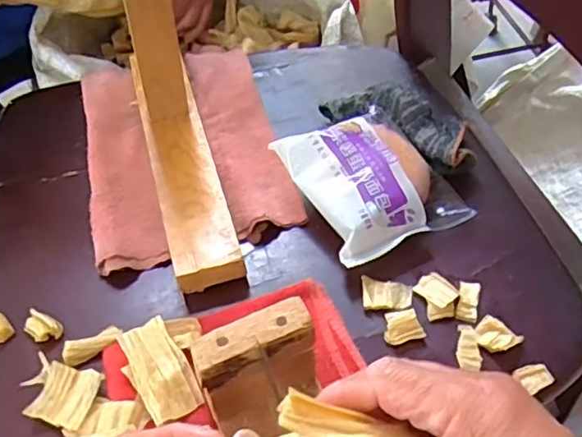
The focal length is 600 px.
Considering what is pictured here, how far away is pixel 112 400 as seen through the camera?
358mm

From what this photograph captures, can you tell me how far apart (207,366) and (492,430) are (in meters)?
0.131

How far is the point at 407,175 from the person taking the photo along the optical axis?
0.421m

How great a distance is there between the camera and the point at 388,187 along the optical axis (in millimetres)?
414

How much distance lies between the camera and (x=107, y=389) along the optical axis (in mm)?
365

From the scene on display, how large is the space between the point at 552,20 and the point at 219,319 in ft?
0.980

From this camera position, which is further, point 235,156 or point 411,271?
point 235,156

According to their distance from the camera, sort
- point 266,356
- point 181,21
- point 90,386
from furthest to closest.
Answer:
1. point 181,21
2. point 90,386
3. point 266,356

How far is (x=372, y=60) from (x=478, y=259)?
0.797ft

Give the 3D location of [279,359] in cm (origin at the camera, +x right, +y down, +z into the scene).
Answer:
(-0.6, 7.1, 30.2)

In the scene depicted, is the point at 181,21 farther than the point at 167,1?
Yes

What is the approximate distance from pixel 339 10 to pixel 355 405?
0.468 m

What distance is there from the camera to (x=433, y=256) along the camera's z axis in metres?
0.417

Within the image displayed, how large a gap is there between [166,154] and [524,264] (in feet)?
0.913

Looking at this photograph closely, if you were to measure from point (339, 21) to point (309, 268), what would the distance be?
31.0 centimetres

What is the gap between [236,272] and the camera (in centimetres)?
40.5

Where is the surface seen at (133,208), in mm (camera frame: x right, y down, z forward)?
(-117, -8, 455)

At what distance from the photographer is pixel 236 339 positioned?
11.57 inches

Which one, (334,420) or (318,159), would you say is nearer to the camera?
(334,420)

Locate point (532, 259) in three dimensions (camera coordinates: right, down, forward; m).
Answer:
(0.170, 0.029, 0.414)

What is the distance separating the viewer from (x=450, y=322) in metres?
0.383

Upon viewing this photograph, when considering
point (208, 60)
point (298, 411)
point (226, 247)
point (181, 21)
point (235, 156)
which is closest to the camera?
point (298, 411)

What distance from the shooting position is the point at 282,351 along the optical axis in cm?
30.0
